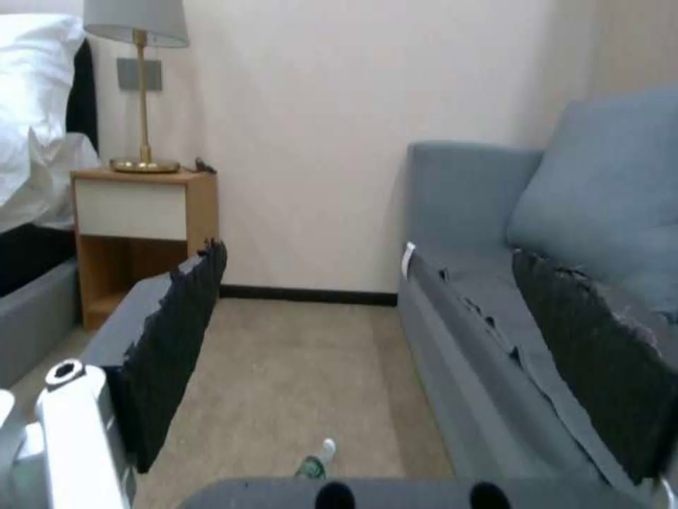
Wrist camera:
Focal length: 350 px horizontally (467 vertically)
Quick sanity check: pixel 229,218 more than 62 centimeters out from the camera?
Yes

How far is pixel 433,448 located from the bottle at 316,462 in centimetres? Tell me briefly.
I'd say 33.0 centimeters.

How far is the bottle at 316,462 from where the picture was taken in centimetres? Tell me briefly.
I'd estimate 74.1 centimeters.

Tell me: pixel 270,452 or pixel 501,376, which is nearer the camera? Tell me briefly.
Pretty sure it's pixel 501,376.

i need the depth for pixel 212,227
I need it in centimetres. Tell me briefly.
Its depth is about 145.2 centimeters.

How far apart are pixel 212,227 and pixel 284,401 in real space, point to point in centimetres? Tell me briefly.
Estimated: 71.3 centimeters.

